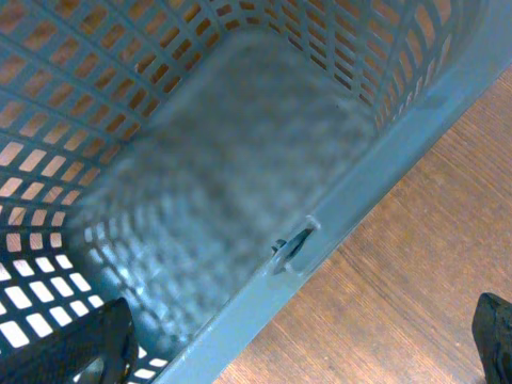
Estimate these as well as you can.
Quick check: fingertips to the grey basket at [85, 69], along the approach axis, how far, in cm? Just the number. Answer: 26.2
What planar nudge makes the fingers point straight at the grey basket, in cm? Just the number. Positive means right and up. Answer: -20.3, 3.5
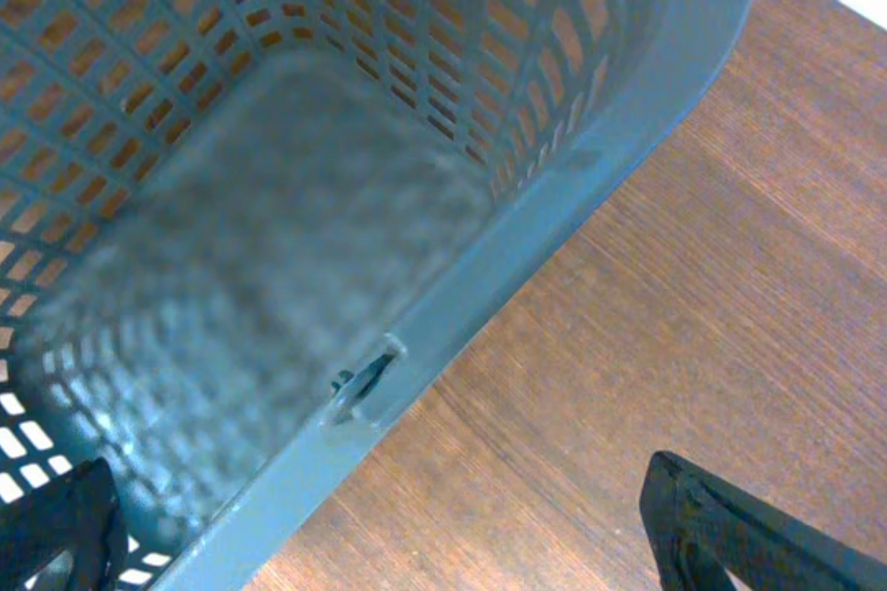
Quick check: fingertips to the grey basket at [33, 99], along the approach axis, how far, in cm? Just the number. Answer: 23.6
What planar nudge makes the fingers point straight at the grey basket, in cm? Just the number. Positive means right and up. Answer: -19.3, 4.2
